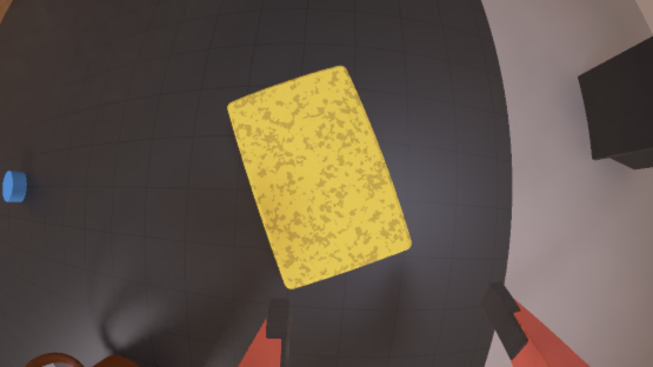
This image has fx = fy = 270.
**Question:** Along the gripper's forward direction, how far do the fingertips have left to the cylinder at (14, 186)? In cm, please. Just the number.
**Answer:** 9.5

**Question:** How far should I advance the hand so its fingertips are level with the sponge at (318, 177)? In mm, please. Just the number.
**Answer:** 60

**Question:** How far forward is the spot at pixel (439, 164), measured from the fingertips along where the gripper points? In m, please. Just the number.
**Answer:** 0.095

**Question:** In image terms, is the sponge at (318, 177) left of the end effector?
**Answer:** yes

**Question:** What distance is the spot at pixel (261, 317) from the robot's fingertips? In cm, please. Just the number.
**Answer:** 10.6

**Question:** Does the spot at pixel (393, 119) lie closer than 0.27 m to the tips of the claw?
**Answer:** yes

